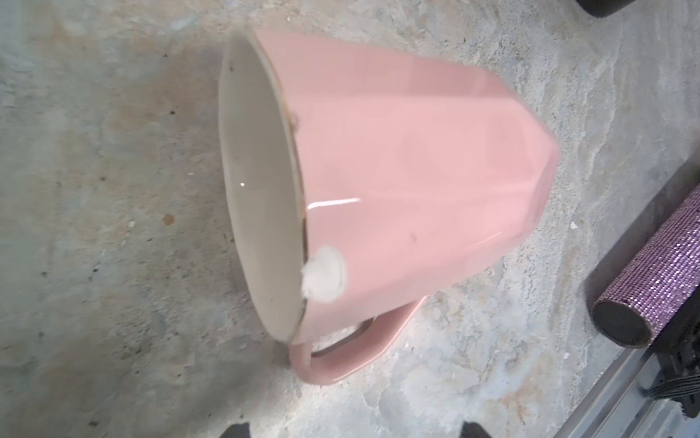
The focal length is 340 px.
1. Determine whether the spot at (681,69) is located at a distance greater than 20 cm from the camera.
Yep.
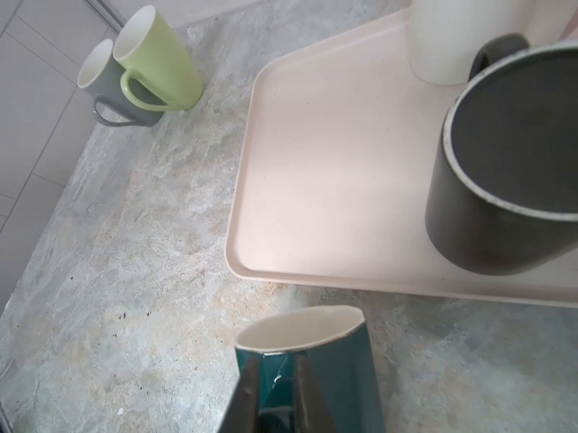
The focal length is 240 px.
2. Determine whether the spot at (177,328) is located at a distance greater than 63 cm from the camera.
Nope.
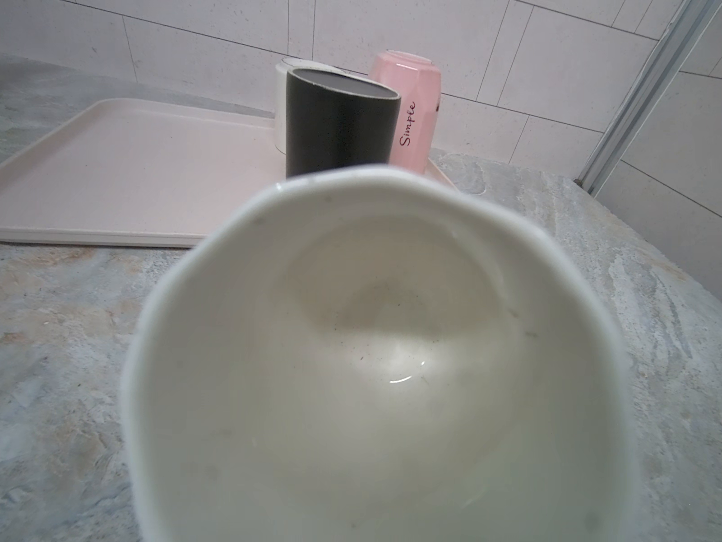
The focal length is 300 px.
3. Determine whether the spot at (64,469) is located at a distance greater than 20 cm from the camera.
Nope.
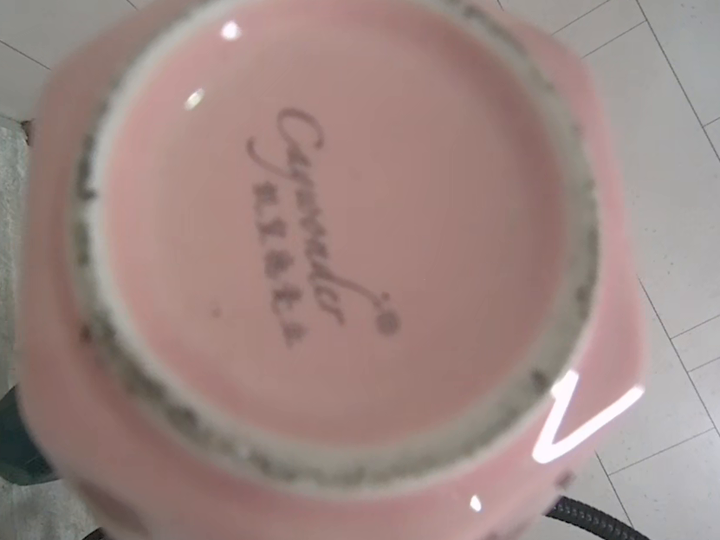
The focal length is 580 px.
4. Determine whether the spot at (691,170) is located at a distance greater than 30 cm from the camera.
Yep.
